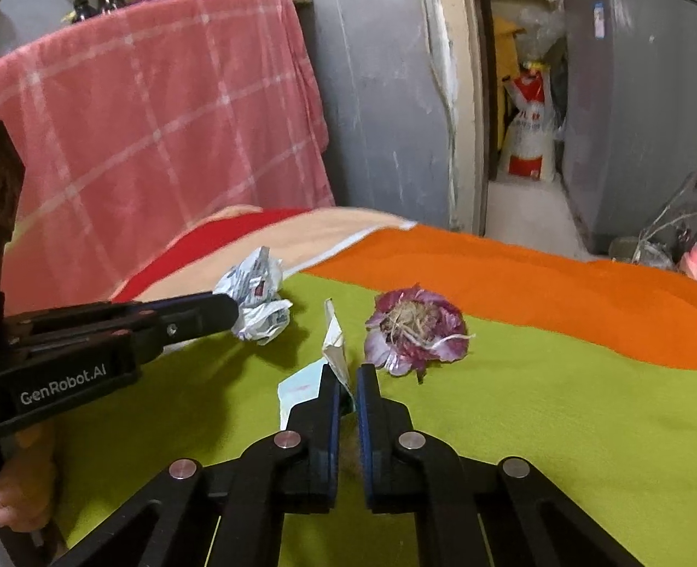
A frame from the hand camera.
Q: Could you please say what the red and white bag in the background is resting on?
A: On the floor beyond the doorway
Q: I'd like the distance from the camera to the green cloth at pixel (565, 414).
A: Around 4.4 inches.
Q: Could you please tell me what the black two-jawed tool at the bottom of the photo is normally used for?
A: It is used for gripping and picking up objects.
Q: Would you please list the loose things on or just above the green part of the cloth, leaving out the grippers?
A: Crumpled whitish wrapper, folded pale paper, purple bulb-like piece with roots
